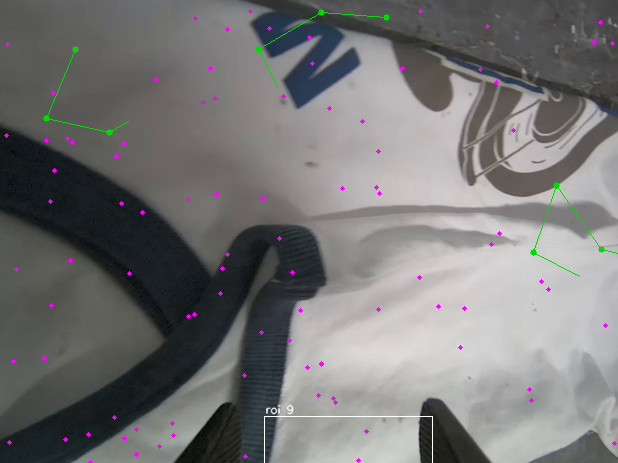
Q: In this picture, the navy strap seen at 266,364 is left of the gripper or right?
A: left
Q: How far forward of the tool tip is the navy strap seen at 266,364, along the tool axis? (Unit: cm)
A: 2.7 cm
